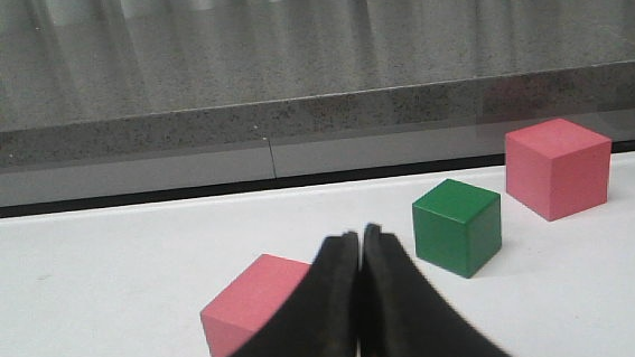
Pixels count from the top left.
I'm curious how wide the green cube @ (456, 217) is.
About 2.5 in
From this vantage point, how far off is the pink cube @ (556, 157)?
About 17.1 in
